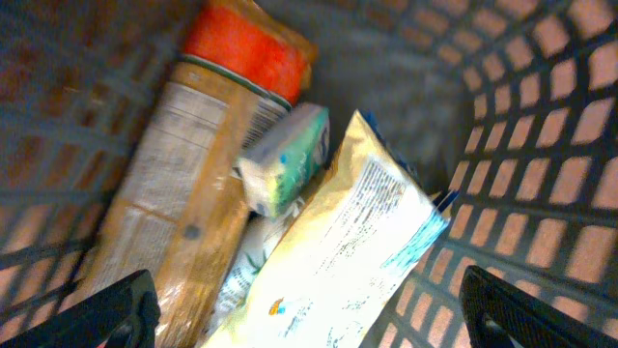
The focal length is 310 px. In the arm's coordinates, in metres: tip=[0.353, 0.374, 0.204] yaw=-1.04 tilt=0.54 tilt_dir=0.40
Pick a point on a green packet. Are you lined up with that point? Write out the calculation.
Green packet: at (280, 163)
Spot straight below the gripper: (297, 241)
Gap right in the image ≈ -0.010 m
Gap up in the image ≈ 0.046 m
Image right, in the arm's axes = (cos(yaw), sin(yaw)) = (cos(-1.04), sin(-1.04)) = (0.506, -0.862)
Image up, in the arm's axes = (-sin(yaw), cos(yaw)) = (0.862, 0.506)
Move = gap right * image right + gap up * image up = -0.010 * (0.506, -0.862) + 0.046 * (0.862, 0.506) = (0.035, 0.032) m
Target = tip + move = (0.353, 0.374) + (0.035, 0.032) = (0.388, 0.406) m
Length of the move = sqrt(0.035^2 + 0.032^2) = 0.047 m
Lined up (within 0.02 m)? 0.047 >= 0.02, so no
